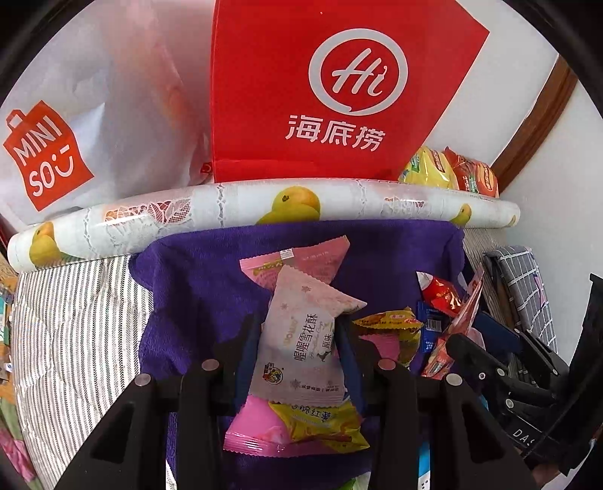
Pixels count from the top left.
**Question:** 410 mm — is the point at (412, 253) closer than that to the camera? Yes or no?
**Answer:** yes

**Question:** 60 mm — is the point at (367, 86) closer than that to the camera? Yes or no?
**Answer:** no

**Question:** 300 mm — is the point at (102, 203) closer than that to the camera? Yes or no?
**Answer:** yes

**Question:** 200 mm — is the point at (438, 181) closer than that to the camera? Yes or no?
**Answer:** no

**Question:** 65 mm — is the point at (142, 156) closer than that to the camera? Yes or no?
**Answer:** no

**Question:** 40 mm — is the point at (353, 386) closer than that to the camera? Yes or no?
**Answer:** no

